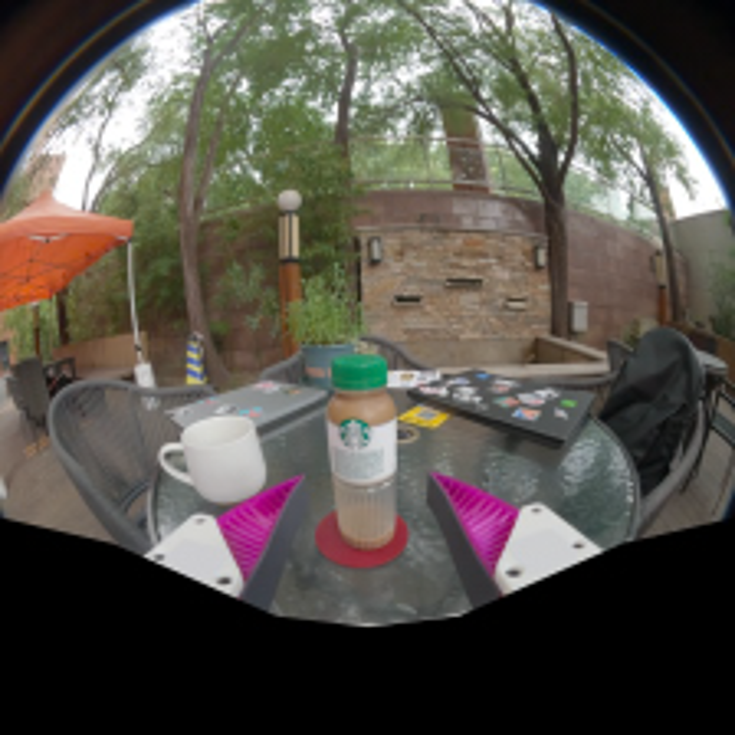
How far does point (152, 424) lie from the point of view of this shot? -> About 75 centimeters.
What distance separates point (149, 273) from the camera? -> About 280 centimeters.
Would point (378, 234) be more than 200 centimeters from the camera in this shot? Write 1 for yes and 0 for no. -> 1
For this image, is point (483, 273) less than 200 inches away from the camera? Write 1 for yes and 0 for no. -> 1
